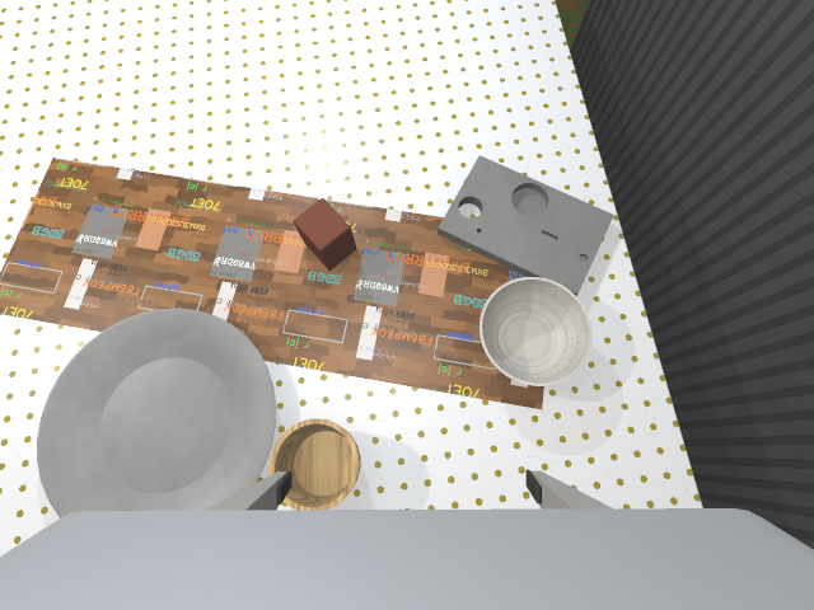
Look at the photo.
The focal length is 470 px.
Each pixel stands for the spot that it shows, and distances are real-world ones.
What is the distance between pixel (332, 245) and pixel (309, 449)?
21.3 cm
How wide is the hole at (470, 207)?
2.9 cm
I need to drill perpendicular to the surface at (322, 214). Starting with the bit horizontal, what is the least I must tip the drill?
90°
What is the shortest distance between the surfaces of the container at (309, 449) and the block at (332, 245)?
17.0 cm
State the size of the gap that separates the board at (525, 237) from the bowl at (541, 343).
1.9 cm
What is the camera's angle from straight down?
17°
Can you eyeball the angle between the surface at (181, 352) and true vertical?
73°
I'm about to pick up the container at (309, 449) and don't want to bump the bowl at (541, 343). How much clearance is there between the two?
15.4 cm
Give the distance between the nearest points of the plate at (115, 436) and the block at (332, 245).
11.6 cm
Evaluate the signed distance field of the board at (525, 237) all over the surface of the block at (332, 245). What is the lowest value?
9.7 cm
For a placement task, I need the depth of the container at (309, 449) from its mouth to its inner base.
5.4 cm
